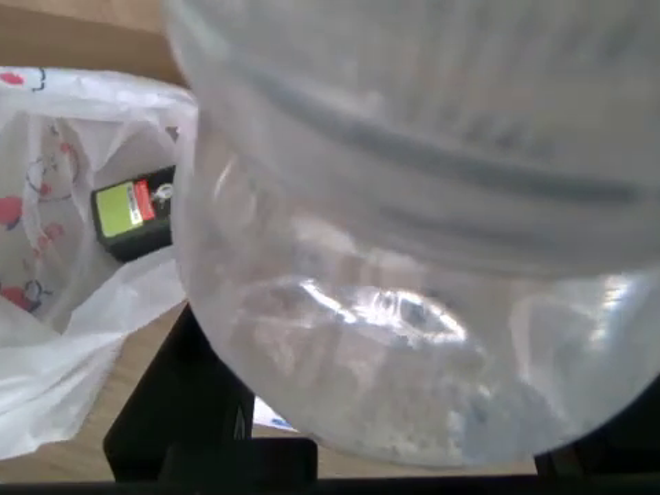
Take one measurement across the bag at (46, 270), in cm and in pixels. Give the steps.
Physical span ~ 27.5 cm
Endpoints: (46, 69), (46, 442)
Apparent span = 442 - 69 = 373 px
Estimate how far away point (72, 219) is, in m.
0.424
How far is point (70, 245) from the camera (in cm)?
41.2
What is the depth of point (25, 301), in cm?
37.9
